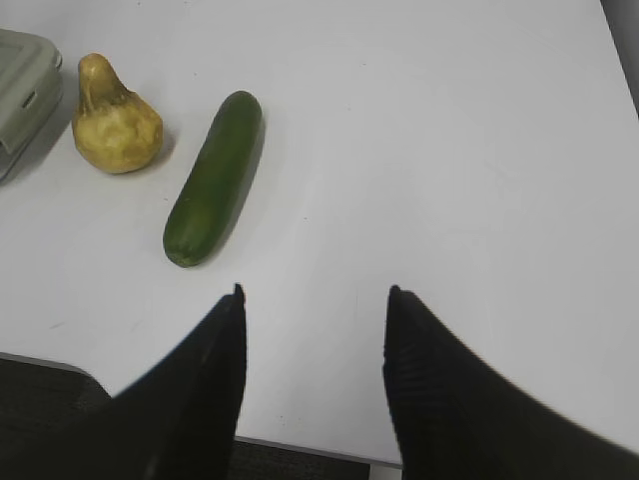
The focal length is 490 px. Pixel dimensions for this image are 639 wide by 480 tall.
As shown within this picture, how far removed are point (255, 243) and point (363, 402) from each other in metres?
0.143

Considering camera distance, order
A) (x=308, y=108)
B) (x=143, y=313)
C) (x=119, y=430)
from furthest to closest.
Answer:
(x=308, y=108), (x=143, y=313), (x=119, y=430)

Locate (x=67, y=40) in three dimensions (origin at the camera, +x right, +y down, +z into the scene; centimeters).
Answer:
(-25.7, -18.3, 50.0)

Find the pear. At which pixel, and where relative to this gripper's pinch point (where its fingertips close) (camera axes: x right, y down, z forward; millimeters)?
(115, 124), offset (-153, -98, 246)

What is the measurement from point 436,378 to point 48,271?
1.148 ft

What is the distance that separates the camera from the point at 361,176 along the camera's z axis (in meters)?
0.432

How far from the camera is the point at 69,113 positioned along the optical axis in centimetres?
44.4

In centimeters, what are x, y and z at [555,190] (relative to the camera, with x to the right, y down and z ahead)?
(20.9, -2.8, 44.0)

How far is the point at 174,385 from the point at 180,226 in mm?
276

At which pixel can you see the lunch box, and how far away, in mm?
[22,84], 376 mm

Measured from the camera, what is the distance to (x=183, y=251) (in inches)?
13.49

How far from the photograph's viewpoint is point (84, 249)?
0.369m

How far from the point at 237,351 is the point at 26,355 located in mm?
285

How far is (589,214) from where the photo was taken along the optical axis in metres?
0.427

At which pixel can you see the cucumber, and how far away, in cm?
(212, 179), 36.5 cm

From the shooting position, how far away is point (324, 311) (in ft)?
1.173

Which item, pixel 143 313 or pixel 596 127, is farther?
pixel 596 127

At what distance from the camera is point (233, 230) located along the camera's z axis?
1.279 feet

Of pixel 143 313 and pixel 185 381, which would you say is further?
pixel 143 313

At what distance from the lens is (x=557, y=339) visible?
360mm
